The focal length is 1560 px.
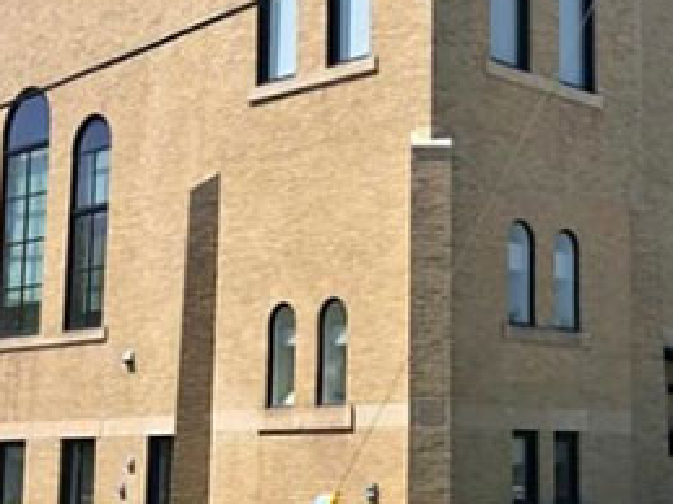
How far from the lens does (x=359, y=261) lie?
21.3m

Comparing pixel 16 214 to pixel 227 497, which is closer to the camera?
pixel 227 497

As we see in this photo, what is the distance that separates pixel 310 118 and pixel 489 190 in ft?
9.60

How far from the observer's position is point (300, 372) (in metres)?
21.9

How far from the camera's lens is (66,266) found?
94.0 ft

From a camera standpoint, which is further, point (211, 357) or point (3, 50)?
point (3, 50)

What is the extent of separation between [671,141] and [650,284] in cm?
350

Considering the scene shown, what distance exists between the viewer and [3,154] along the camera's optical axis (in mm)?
30998

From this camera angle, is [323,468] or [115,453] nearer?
[323,468]

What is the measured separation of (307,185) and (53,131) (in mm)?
8823

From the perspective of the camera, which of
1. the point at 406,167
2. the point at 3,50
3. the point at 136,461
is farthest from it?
the point at 3,50

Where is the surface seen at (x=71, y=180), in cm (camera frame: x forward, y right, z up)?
(2891, -487, 132)

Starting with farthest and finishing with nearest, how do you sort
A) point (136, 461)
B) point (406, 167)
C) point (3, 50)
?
point (3, 50) > point (136, 461) > point (406, 167)

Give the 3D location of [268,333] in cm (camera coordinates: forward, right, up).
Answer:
(2262, -97, -117)

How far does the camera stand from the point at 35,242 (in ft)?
98.0

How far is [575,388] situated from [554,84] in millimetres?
4468

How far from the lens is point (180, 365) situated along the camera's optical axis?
23787mm

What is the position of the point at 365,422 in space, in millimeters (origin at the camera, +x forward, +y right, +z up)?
(20771, 382, -2244)

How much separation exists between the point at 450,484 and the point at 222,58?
8152 millimetres

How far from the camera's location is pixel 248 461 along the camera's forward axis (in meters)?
22.5

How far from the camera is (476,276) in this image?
68.9ft

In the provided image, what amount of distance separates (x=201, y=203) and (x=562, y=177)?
18.3 ft

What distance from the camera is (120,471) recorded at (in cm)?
2645
